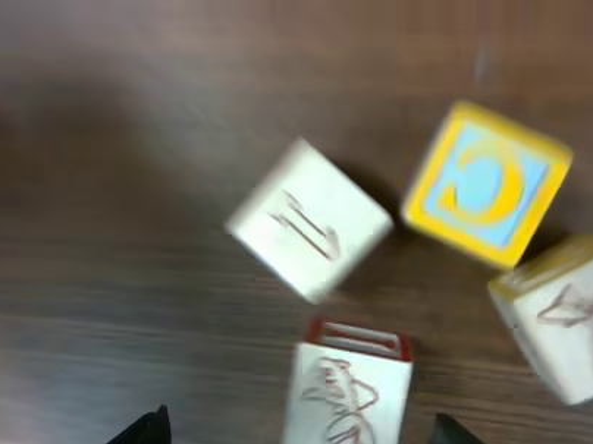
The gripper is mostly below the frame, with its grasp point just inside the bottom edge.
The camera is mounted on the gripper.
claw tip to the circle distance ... 3 inches.
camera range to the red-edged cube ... 5 inches.
